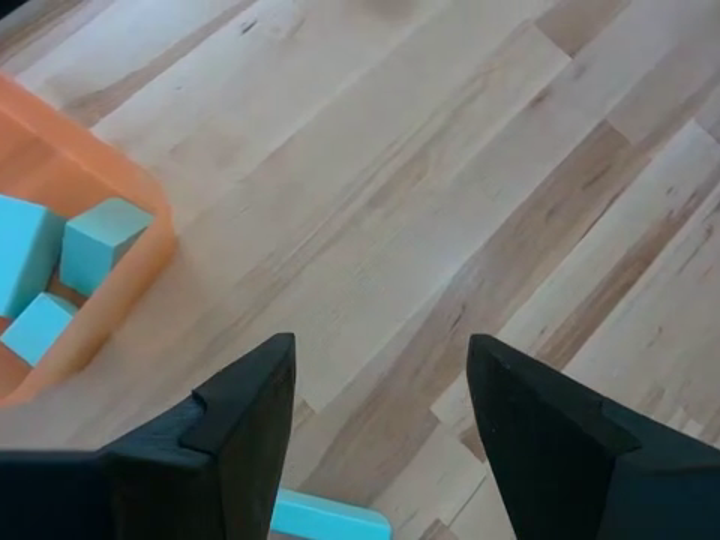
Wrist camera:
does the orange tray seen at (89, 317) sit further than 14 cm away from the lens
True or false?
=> true
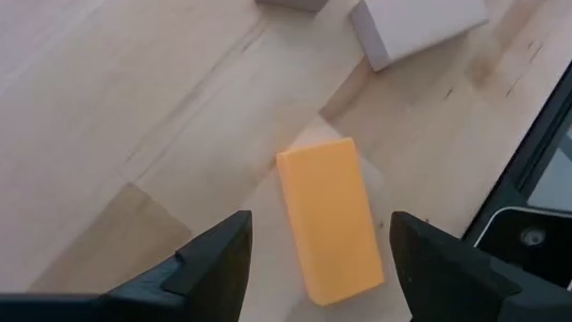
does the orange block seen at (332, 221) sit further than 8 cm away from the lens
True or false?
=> true
